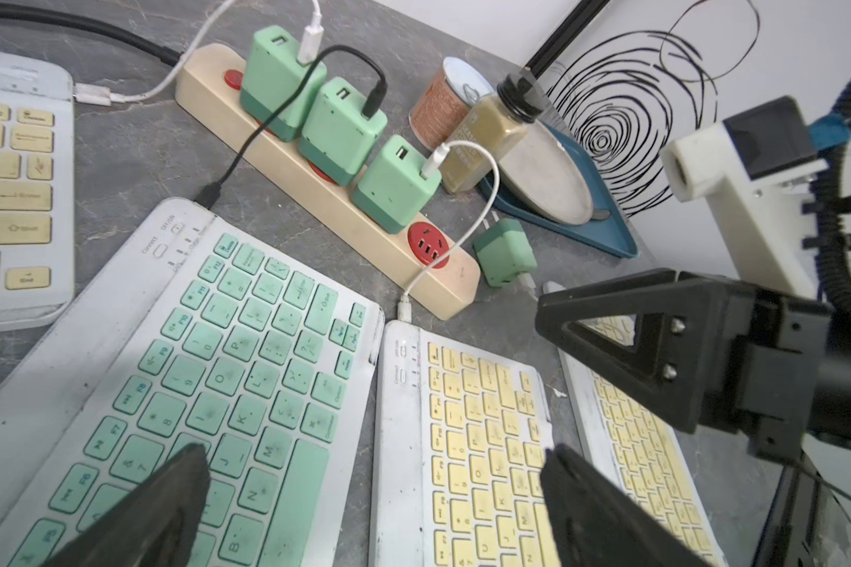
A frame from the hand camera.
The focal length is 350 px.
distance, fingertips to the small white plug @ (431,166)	15cm.
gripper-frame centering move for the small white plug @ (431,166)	Right 3cm, then up 4cm.
